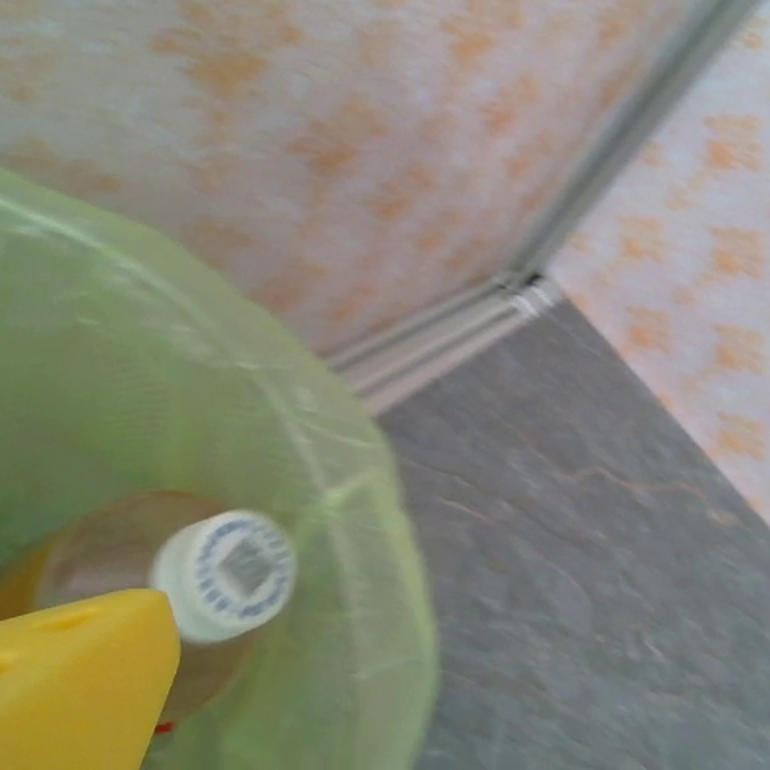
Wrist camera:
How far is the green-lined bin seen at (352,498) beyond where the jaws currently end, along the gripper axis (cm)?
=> ~6.4cm
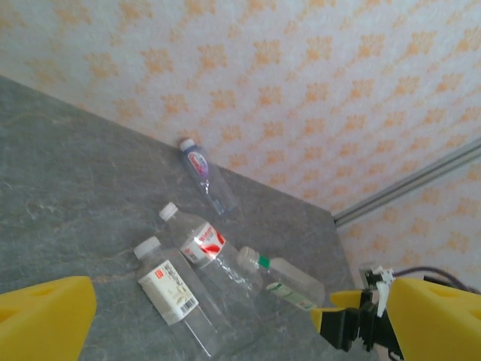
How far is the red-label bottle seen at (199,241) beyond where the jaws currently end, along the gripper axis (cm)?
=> ~33.4cm
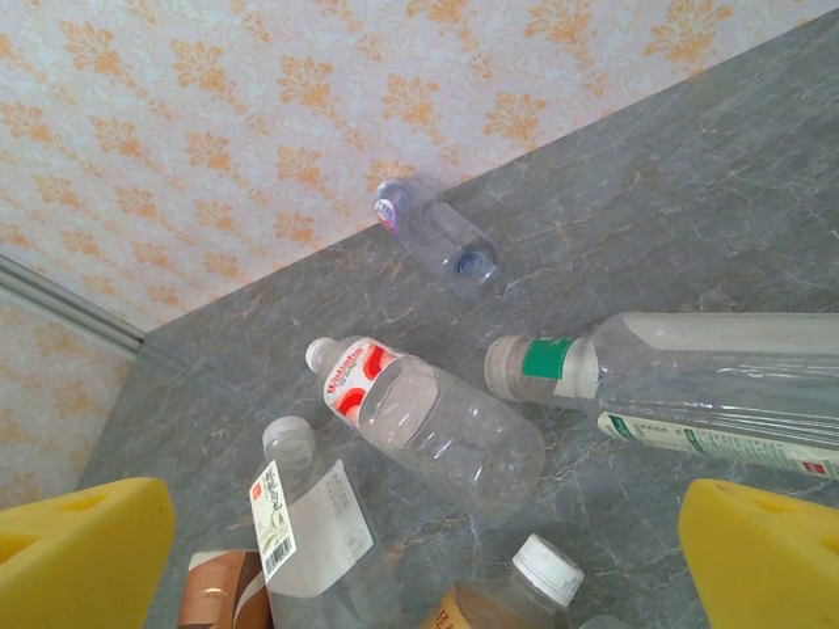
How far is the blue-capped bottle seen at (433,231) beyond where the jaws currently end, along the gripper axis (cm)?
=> ~32.5cm
